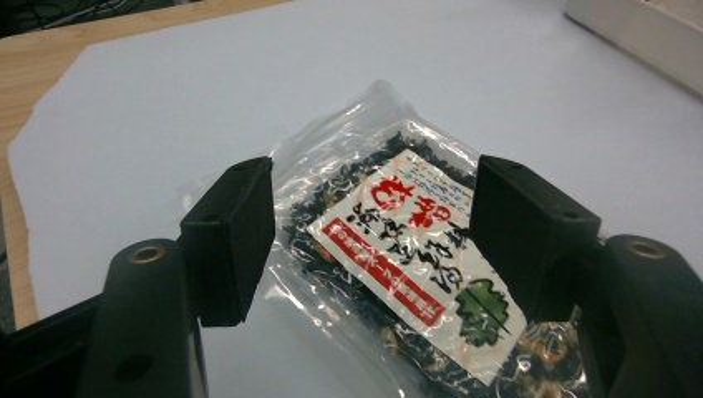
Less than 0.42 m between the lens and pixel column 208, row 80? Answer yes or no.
yes

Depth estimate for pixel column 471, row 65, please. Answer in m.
0.356 m

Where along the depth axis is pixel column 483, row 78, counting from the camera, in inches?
13.6 in

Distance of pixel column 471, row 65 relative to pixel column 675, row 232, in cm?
21.8 cm

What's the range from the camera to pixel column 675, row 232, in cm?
25.7 cm

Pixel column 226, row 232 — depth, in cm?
7.4 cm

